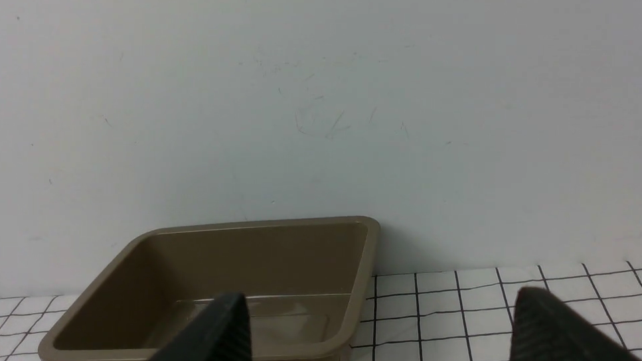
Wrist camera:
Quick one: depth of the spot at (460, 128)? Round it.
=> Estimated at 64 centimeters.
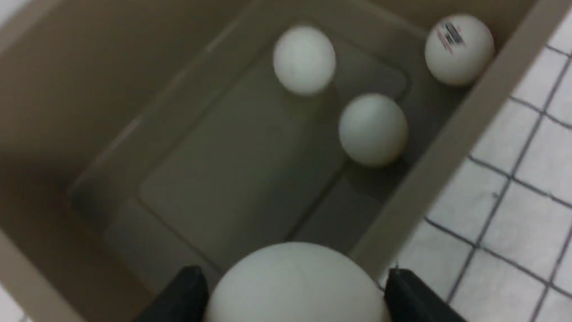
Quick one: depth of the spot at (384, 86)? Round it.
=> Estimated at 34 centimeters.
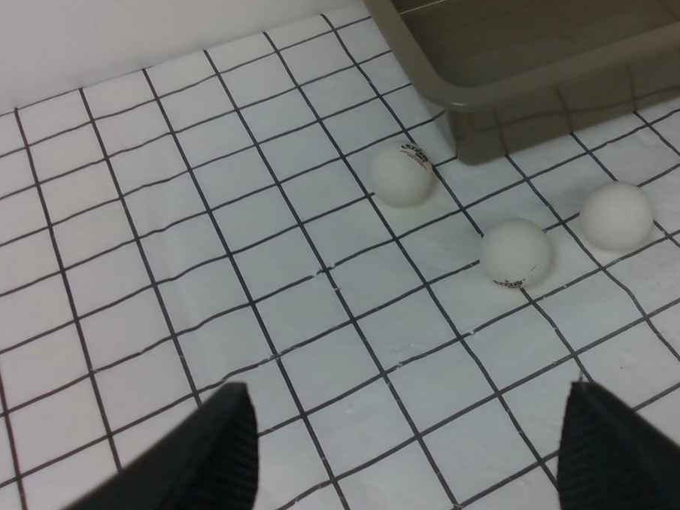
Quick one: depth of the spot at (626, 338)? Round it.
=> Estimated at 37 centimeters.
